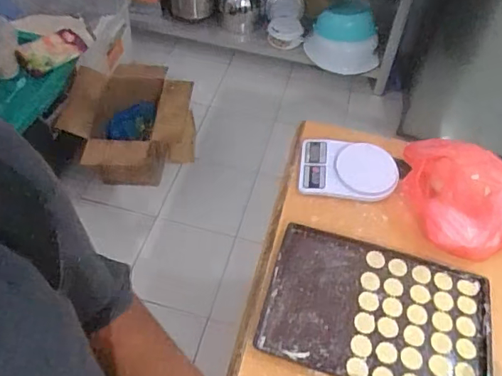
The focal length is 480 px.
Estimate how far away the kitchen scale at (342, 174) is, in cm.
99.1
